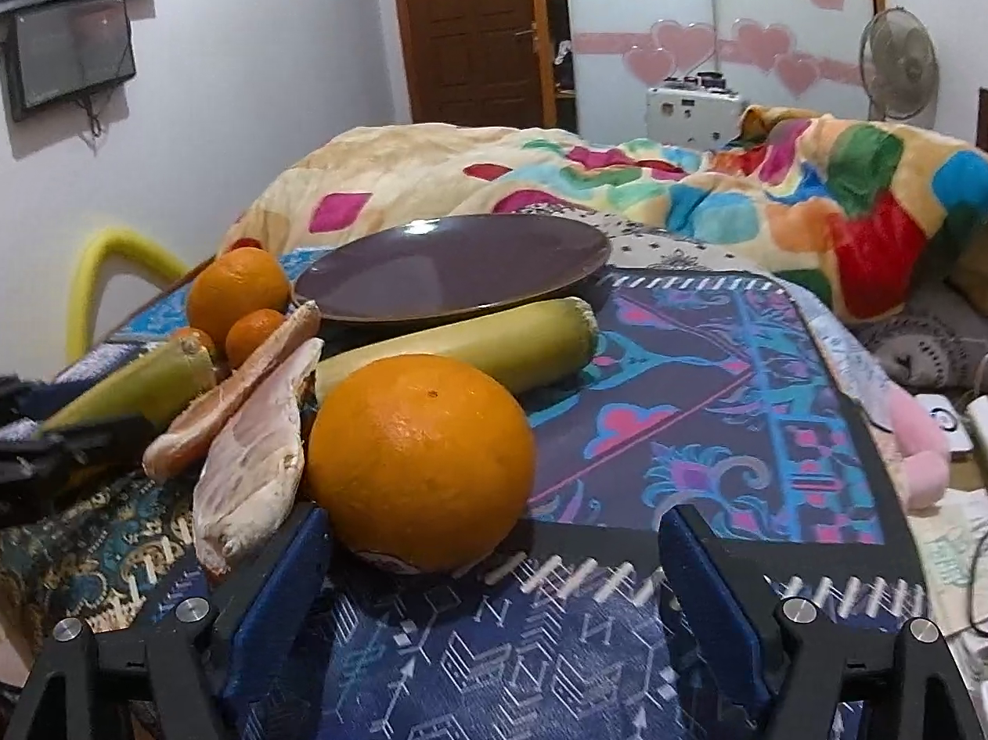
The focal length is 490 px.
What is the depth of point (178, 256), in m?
1.270
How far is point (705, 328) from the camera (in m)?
0.220
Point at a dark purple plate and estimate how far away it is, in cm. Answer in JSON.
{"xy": [460, 266], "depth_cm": 30.4}
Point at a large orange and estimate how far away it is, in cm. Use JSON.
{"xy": [421, 457], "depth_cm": 10.9}
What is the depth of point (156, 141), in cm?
107.5
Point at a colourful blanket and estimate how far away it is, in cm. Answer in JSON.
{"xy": [856, 210], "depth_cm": 47.3}
